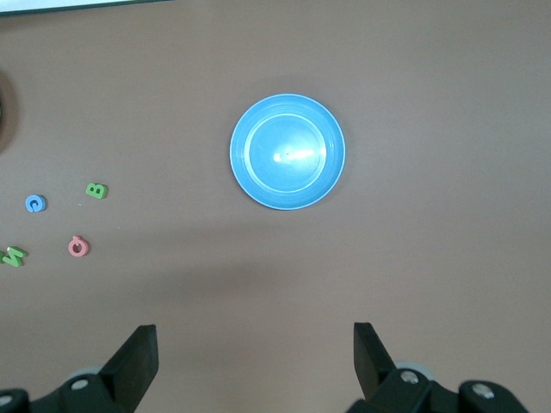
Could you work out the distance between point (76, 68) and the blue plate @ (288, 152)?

41.0 centimeters

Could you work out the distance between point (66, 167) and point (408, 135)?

62.1 centimeters

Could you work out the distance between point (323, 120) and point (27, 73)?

53.7 centimeters

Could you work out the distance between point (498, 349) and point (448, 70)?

52.0 centimeters

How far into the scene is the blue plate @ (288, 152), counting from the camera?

58.9 centimeters

